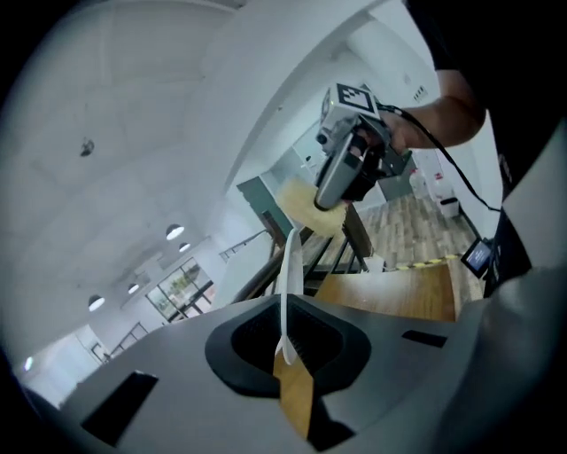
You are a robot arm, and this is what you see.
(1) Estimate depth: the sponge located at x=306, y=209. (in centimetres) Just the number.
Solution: 16.8
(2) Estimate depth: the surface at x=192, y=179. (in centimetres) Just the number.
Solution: 312.0
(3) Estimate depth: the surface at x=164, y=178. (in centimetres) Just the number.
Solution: 267.9
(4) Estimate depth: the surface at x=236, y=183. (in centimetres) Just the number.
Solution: 344.9
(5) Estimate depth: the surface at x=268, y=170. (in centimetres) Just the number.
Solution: 412.3
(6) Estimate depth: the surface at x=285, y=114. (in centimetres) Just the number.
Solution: 269.3
